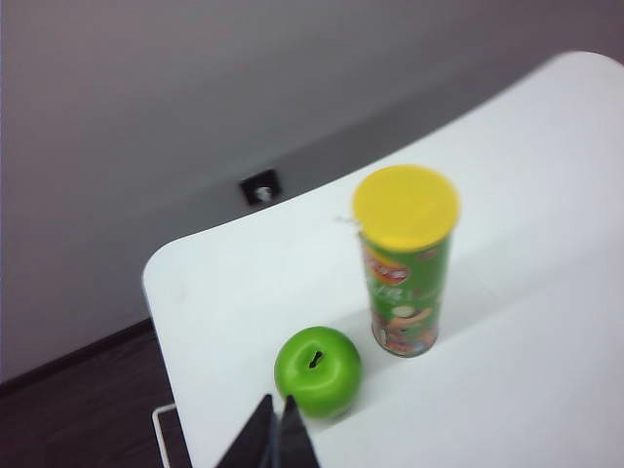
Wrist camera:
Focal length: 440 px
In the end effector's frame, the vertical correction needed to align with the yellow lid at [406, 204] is 46 mm down.
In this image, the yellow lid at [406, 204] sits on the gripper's right.
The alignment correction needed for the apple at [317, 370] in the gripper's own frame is 5 mm right and 205 mm down.
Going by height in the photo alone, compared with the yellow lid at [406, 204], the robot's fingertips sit lower.
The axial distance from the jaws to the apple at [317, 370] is 210 mm.
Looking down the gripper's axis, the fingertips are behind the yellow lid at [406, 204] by 206 mm.
